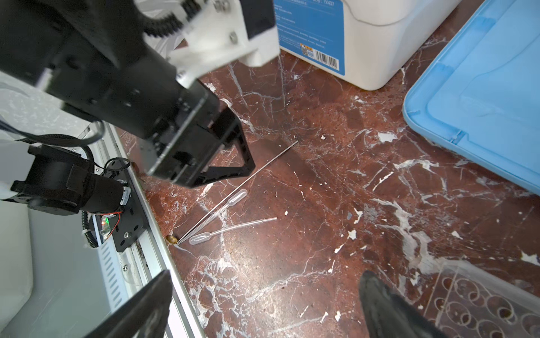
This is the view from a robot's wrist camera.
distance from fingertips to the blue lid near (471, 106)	29.2 centimetres
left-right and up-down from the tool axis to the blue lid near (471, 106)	right: 23.9 centimetres and up: 5.1 centimetres
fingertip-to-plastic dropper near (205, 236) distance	22.3 centimetres
